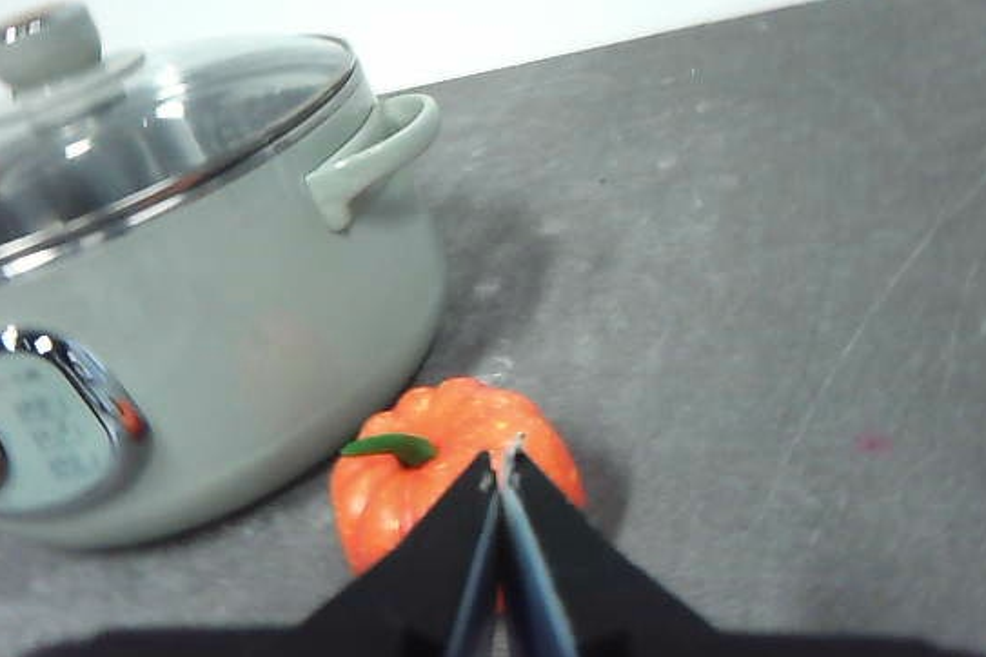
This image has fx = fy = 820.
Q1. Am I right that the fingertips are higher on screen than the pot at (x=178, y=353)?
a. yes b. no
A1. b

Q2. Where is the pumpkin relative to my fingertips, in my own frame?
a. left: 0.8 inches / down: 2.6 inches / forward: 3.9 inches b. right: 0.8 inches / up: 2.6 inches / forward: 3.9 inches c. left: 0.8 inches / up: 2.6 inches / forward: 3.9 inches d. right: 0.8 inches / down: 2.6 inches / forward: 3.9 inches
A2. a

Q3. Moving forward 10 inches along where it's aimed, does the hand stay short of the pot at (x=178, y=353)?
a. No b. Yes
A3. a

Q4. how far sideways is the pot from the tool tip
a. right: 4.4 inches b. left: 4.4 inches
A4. b

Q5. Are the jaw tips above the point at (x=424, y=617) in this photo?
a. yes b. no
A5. a

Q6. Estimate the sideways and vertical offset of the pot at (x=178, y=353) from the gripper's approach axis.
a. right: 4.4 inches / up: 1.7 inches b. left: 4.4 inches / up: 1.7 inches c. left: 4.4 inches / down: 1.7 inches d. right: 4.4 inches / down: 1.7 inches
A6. c

